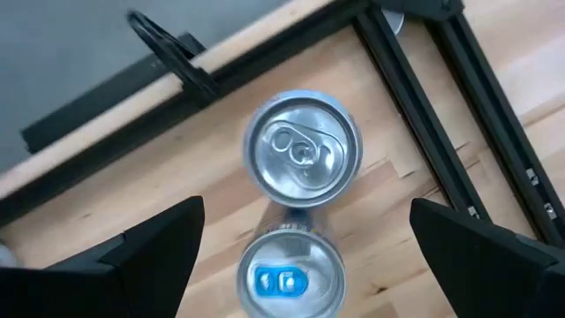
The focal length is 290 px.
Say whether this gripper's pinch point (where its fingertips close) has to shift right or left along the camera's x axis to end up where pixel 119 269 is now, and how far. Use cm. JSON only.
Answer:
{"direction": "left", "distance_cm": 4.5}

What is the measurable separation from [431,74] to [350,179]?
0.171m

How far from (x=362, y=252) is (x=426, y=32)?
20.9 centimetres

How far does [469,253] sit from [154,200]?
270mm

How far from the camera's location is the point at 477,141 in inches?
10.03

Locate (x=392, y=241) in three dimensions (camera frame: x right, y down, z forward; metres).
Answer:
(0.099, 0.078, 0.269)

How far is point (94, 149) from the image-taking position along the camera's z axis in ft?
0.869

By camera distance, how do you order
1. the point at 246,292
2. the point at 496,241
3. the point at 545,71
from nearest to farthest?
the point at 496,241, the point at 246,292, the point at 545,71

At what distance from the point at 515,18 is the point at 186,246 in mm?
305

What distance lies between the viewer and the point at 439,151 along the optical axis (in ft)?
0.809

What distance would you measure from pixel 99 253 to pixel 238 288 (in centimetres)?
9.0

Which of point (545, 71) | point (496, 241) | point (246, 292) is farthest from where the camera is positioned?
point (545, 71)

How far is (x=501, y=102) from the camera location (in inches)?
9.25

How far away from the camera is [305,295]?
0.446 feet

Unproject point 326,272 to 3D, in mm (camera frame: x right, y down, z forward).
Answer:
(18, 54, 135)

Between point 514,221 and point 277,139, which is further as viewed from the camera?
point 514,221

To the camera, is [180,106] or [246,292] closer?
[246,292]

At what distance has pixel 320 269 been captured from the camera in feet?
0.442

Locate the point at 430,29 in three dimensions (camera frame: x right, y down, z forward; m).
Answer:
(0.124, -0.113, 0.248)

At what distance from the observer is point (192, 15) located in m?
0.314

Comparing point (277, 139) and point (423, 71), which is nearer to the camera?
point (277, 139)

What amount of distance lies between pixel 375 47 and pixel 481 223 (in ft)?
0.644

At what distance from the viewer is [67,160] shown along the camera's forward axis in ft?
0.876

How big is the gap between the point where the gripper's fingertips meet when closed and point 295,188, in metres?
0.033

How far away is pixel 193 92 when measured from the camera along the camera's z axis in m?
0.232

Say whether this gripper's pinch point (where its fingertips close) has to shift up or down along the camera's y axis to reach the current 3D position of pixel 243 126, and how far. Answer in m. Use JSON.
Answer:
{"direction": "up", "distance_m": 0.049}

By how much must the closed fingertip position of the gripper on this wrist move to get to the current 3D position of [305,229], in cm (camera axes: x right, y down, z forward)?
(-0.2, 1.5, 2.9)
